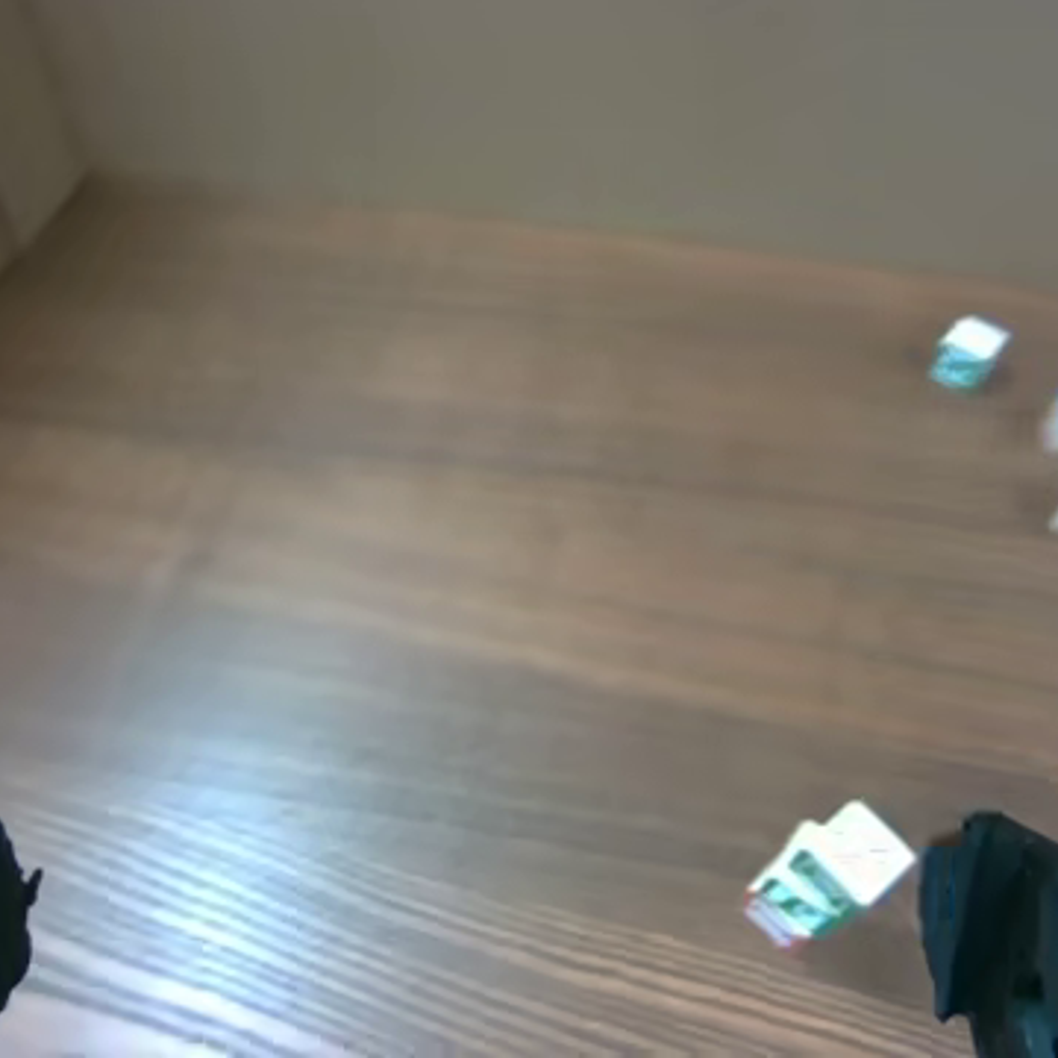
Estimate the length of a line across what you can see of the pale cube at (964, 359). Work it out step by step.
Actual size ≈ 4.6 cm
Edges: (951, 386), (984, 320)
Apparent size = sqrt((984 - 951)^2 + (386 - 320)^2) = 74 px
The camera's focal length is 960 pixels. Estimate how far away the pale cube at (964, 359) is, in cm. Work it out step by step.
Depth = focal length * actual size / apparent size = 960 * 4.6 / 74 = 59.7 cm
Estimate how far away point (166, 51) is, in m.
0.70
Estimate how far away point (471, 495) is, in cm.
58.7
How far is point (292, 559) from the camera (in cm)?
56.3
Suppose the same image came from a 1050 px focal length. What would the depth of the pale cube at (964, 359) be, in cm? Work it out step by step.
Depth = focal length * actual size / apparent size = 1050 * 4.6 / 74 = 65.3 cm
